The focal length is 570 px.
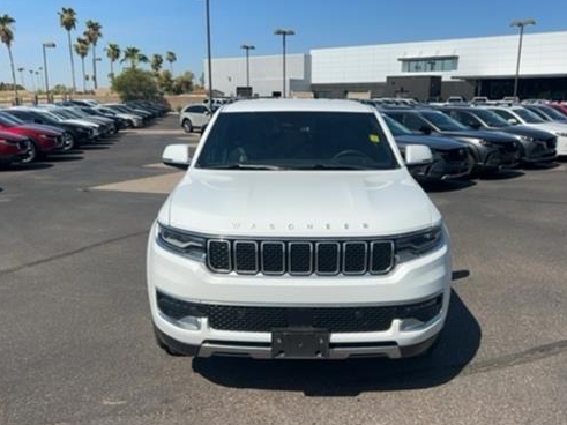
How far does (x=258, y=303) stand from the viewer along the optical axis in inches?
123

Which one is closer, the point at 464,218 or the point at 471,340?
the point at 471,340

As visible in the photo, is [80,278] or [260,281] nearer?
[260,281]

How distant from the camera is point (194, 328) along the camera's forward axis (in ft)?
10.6

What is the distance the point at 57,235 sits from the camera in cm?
804

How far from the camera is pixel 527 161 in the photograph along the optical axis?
14.9 m

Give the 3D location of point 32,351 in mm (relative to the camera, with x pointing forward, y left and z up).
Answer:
(4220, 1876, -1042)

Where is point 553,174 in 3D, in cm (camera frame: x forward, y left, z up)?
(1457, -696, 97)

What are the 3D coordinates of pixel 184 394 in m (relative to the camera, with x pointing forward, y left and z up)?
(3.59, 0.63, -1.16)

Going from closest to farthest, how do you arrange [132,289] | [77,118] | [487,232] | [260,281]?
[260,281] → [132,289] → [487,232] → [77,118]

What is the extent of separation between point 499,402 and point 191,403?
1905 millimetres

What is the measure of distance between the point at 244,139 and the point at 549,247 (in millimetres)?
4671

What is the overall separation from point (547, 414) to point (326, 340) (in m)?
1.44

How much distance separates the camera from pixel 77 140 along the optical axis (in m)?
23.1

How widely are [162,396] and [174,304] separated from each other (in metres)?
0.70

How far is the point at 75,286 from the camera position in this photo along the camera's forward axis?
5.71 meters

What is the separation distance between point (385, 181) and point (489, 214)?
239 inches

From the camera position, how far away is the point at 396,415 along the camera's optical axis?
334 cm

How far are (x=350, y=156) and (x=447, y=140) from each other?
838 cm

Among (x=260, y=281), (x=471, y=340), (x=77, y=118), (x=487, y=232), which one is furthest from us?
(x=77, y=118)

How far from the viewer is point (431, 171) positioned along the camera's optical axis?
11.7 metres

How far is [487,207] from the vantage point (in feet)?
33.2

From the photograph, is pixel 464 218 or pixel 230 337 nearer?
pixel 230 337
